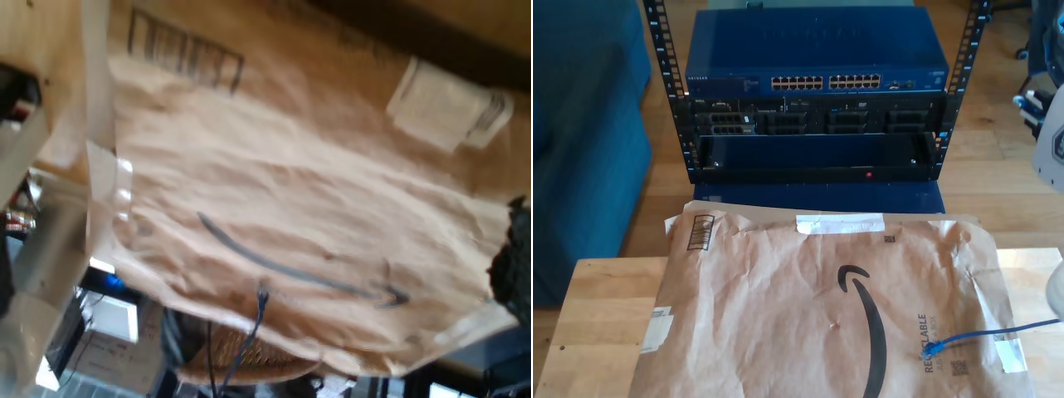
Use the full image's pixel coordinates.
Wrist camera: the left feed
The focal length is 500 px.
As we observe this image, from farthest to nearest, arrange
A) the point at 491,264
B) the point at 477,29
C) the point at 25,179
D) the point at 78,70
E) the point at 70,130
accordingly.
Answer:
the point at 25,179 > the point at 70,130 > the point at 78,70 > the point at 491,264 > the point at 477,29

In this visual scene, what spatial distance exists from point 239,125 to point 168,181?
15.3 centimetres

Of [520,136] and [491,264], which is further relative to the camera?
[491,264]

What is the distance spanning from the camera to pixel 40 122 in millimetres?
582

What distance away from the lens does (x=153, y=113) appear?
0.40 meters

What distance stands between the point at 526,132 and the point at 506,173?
0.03 meters

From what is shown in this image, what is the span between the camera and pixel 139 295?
190.7 cm

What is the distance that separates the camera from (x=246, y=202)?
491mm

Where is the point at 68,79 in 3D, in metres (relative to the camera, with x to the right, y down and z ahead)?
(-0.203, -0.128, 0.531)

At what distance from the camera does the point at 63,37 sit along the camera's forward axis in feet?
1.59

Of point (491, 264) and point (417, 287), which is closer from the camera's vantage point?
point (491, 264)

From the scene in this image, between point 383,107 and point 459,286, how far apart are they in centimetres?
27.8

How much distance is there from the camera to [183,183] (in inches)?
19.66

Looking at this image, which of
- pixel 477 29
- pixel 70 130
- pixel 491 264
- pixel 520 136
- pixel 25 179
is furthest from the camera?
pixel 25 179

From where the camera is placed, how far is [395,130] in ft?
1.10

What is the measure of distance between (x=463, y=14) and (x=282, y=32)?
5.80 inches

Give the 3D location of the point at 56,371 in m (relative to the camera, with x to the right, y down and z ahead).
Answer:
(-0.932, 0.765, 2.300)

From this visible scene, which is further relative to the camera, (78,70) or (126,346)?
(126,346)

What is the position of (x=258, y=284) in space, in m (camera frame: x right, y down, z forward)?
(-0.007, 0.110, 0.673)

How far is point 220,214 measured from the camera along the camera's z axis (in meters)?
0.53

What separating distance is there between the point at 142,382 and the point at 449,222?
8.080 ft

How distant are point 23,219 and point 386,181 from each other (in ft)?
1.84

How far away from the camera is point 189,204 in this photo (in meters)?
0.53
